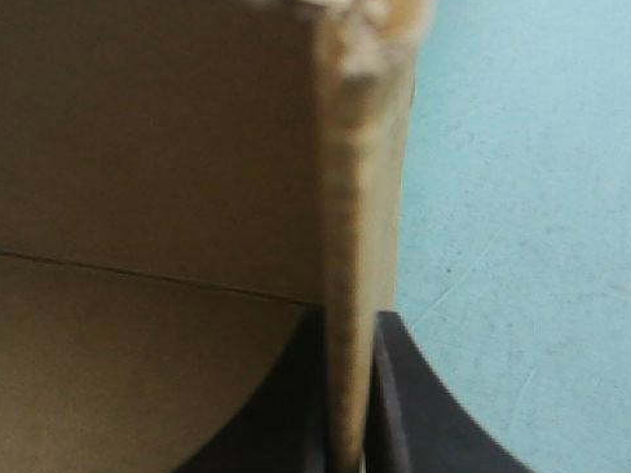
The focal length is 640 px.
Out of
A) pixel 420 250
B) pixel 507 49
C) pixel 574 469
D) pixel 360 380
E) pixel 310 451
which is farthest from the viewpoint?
pixel 507 49

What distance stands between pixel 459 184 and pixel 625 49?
0.126 meters

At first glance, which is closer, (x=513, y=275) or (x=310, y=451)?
(x=310, y=451)

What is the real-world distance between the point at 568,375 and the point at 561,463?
1.23 inches

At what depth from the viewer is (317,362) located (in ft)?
0.323

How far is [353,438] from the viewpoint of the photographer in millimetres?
96

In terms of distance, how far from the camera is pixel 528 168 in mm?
284

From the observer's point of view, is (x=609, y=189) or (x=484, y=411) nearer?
(x=484, y=411)

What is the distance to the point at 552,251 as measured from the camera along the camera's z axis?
26.3 cm

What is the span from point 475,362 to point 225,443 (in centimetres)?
17.9

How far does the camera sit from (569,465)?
0.223m

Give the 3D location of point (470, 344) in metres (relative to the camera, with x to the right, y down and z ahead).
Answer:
(0.059, 0.041, 0.245)

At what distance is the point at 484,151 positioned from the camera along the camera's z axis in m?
0.289

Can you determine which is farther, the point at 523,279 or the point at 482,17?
the point at 482,17

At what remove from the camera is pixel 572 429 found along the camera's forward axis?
0.229 metres

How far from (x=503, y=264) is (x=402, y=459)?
0.199 meters

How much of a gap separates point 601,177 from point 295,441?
0.246 meters

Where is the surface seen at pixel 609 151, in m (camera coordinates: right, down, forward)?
(0.135, -0.039, 0.288)

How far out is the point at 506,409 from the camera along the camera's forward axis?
9.18 inches

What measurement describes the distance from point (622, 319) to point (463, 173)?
8.8 centimetres

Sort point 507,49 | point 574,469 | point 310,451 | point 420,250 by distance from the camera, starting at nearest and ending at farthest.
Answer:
point 310,451 < point 574,469 < point 420,250 < point 507,49

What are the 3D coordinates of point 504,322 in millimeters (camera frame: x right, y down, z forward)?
(74, 33, 249)

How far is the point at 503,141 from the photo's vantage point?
0.292 metres
